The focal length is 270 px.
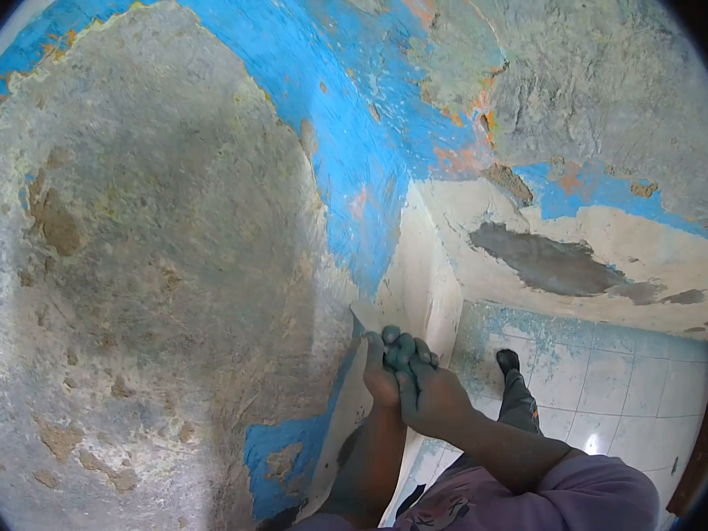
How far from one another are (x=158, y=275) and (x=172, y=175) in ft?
0.211

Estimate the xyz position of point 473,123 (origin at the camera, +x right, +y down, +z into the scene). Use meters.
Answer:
(0.158, -0.186, 0.296)

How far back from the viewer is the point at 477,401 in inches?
43.42

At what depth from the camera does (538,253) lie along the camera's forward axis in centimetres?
55.5

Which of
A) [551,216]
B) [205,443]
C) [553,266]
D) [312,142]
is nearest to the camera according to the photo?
[205,443]

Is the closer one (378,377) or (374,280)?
(378,377)

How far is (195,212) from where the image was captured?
0.159 meters

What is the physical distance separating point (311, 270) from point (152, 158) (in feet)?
0.609

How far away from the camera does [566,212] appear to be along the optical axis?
1.218 feet

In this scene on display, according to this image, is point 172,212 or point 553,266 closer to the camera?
point 172,212

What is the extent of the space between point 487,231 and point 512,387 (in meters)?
0.741

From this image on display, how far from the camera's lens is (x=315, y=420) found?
0.307m

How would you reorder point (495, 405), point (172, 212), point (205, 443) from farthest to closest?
point (495, 405)
point (205, 443)
point (172, 212)

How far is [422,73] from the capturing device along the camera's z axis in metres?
0.248

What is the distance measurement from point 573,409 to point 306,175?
5.070 ft

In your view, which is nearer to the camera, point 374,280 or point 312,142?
point 312,142

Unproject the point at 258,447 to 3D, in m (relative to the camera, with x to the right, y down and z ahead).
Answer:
(-0.096, 0.188, 0.223)

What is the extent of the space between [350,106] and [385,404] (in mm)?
367

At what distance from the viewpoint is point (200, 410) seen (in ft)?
0.550

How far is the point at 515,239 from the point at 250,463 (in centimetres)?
63.6

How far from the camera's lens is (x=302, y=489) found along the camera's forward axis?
0.294 metres

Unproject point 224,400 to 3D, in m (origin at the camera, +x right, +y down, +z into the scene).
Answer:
(-0.107, 0.113, 0.189)

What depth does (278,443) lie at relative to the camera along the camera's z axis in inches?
9.82
